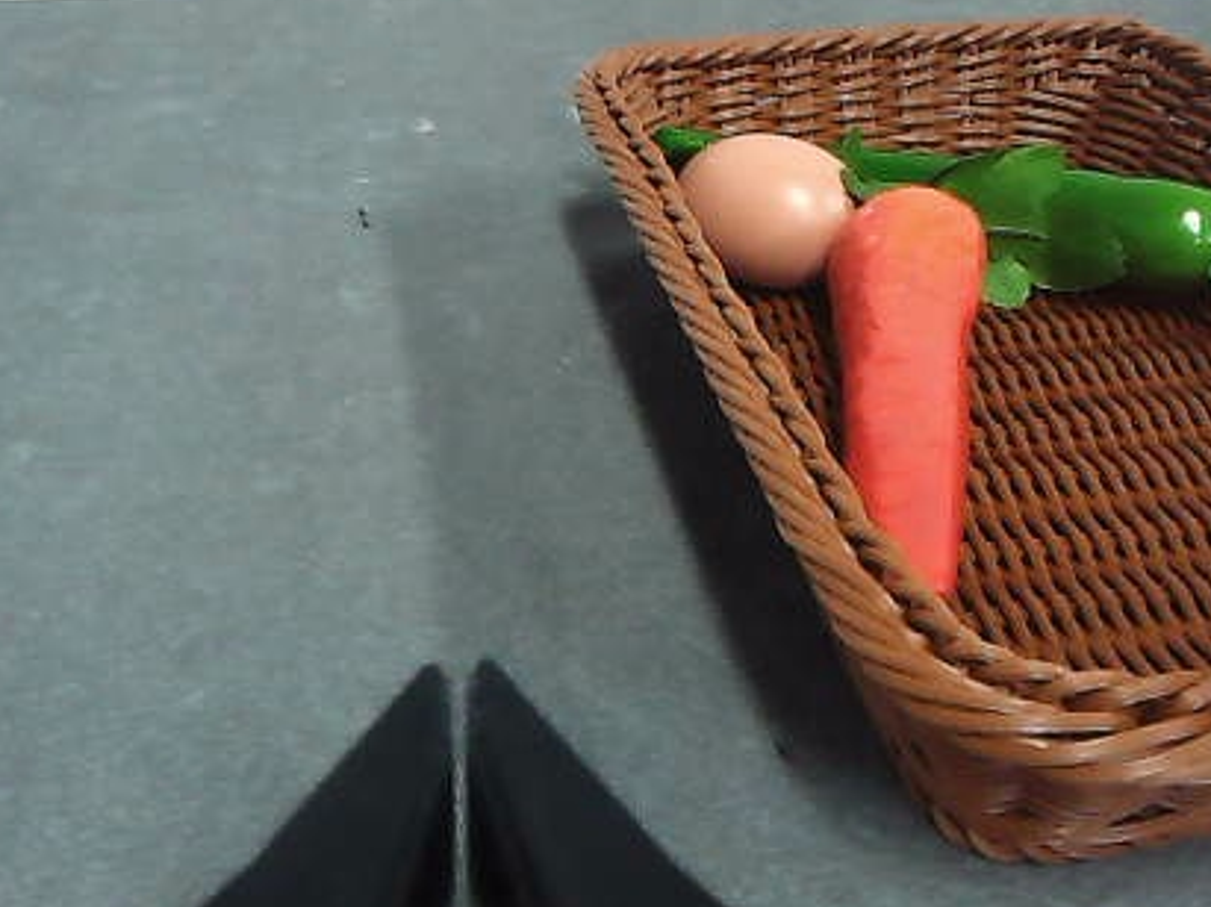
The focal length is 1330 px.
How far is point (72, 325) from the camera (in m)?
0.420
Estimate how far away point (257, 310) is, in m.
0.424
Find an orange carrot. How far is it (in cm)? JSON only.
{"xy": [911, 360], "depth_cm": 30.9}
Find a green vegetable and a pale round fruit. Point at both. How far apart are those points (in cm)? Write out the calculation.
Green vegetable: pixel (1100, 219), depth: about 37.1 cm
Pale round fruit: pixel (767, 207), depth: about 37.5 cm
Gap in the image plane: about 9.1 cm
Depth gap = 37.5 - 37.1 = 0.4 cm
Straight-line distance = sqrt(gap in the image plane^2 + depth gap^2) = sqrt(9.1^2 + 0.4^2) = 9.1 cm
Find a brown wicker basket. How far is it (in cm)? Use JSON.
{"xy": [1029, 699], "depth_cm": 19.3}
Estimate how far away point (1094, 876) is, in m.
0.244
